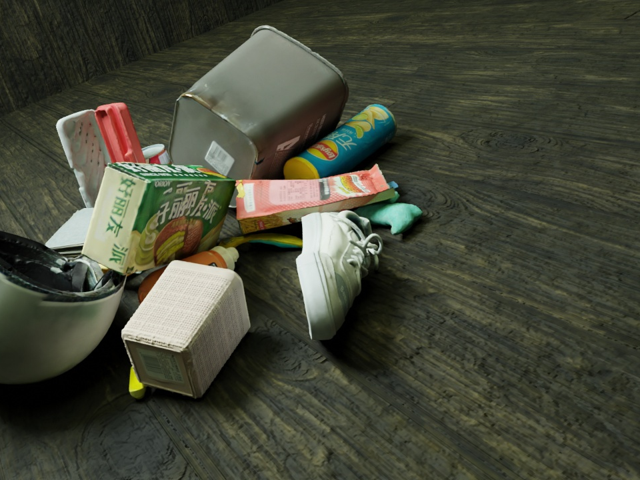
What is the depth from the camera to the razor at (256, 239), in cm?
83.3
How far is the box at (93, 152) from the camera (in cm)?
103.8
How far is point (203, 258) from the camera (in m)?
0.739
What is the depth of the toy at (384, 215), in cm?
79.7
